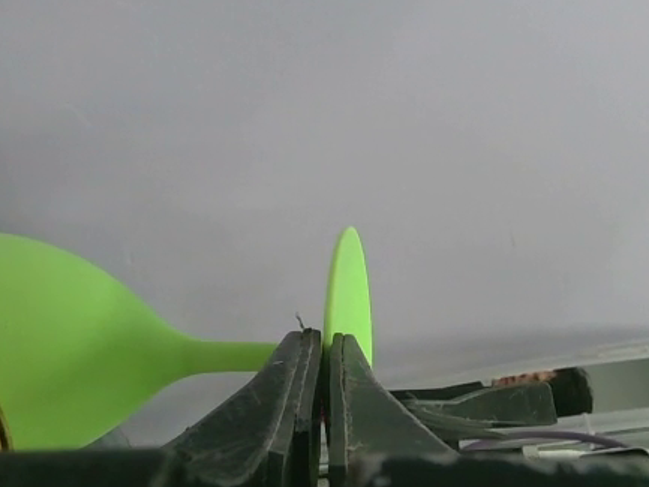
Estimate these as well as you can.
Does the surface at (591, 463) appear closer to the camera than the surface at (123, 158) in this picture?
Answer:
Yep.
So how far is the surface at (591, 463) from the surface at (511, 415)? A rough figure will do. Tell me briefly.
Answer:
The distance is about 0.28 m.
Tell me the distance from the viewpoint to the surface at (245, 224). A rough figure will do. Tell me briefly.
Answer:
It's roughly 0.68 m from the lens.
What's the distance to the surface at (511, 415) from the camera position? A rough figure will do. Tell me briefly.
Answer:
0.29 m or so.
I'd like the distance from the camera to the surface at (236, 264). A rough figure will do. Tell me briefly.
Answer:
Maybe 0.71 m.
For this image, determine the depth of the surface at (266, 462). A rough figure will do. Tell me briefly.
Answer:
Its depth is about 0.07 m.
